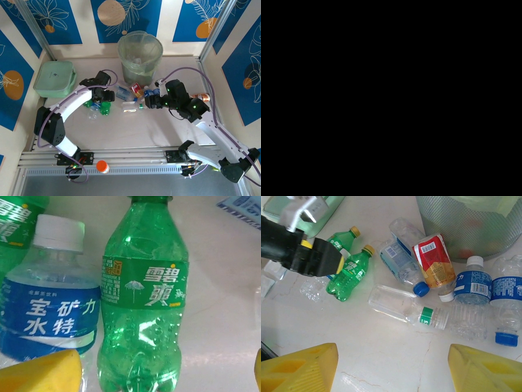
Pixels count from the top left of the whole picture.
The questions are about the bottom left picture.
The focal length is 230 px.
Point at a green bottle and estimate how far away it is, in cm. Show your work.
Position in the image: (143, 311)
Edge pixels: (101, 282), (186, 287)
Size in pixels = sqrt((186 - 101)^2 + (287 - 282)^2) = 85 px
Physical size: about 5.5 cm
Depth = focal length * physical size / size in pixels = 230 * 5.5 / 85 = 14.9 cm
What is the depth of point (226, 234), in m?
0.199
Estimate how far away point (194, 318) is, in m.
0.206
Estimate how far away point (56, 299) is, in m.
0.132
